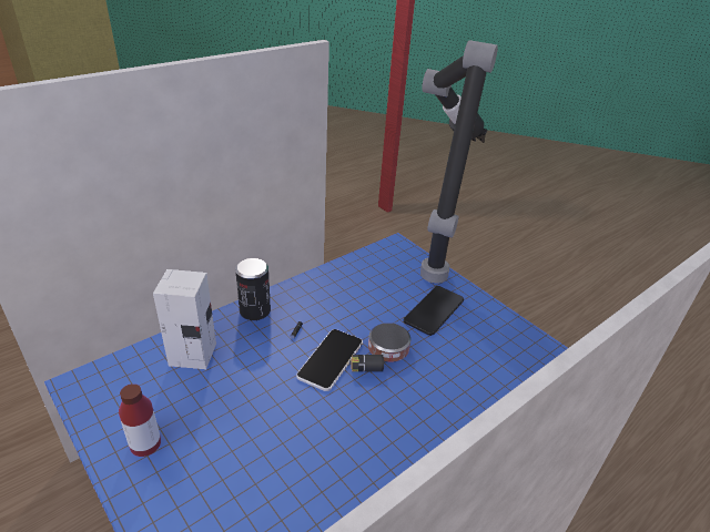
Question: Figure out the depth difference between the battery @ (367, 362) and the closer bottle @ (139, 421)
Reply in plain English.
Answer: Approximately 200 millimetres.

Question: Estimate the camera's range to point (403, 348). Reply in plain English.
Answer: 1079 millimetres from the camera.

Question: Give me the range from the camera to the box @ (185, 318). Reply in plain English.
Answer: It's about 977 millimetres away.

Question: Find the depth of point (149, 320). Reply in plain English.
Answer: 1530 millimetres or so.

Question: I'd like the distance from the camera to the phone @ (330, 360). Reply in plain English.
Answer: 1077 millimetres from the camera.

